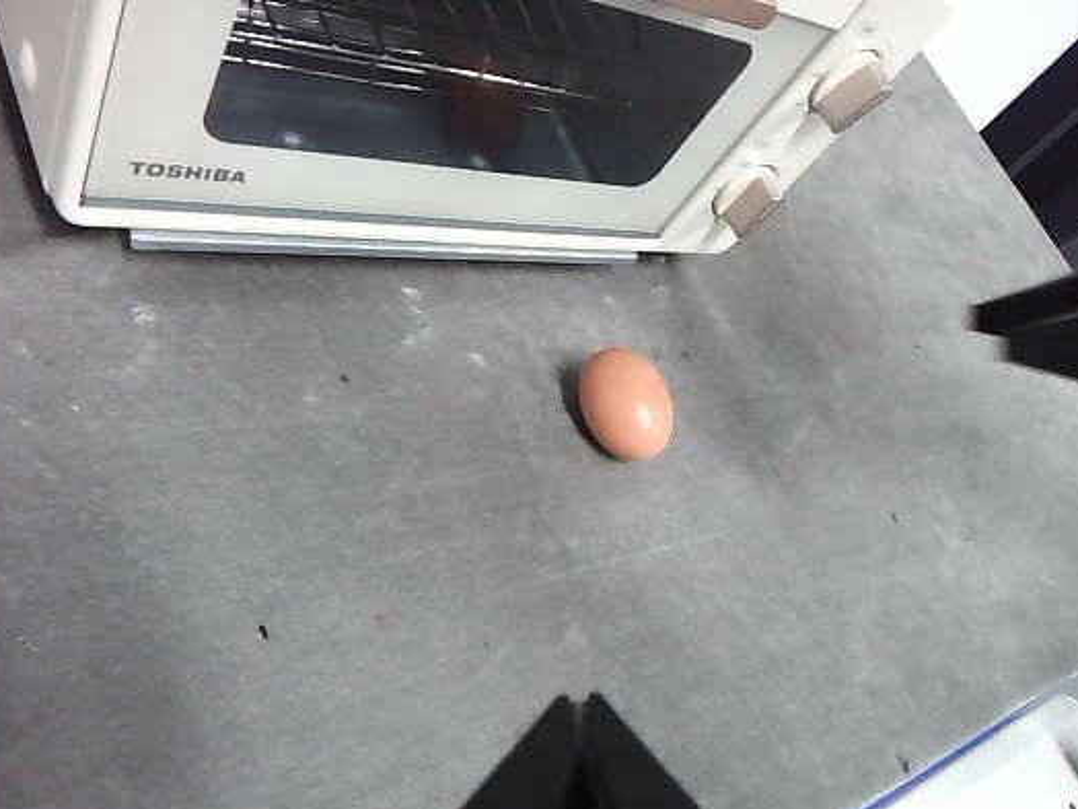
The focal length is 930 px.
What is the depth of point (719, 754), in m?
0.415
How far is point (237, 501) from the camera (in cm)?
35.1
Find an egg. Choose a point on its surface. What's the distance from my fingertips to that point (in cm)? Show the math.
Where the fingertips would meet: at (588, 719), depth ≈ 12.3 cm
Egg: at (628, 410), depth ≈ 45.4 cm
Forward = object depth − fingertip depth = 45.4 − 12.3 = 33.1 cm
Right of the fingertips ≈ 2.2 cm
Down from the fingertips ≈ -7.1 cm
Straight-line distance = √(forward² + right² + down²) = √(33.1² + 2.2² + (-7.1)²) = 33.9 cm
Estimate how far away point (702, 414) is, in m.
0.528
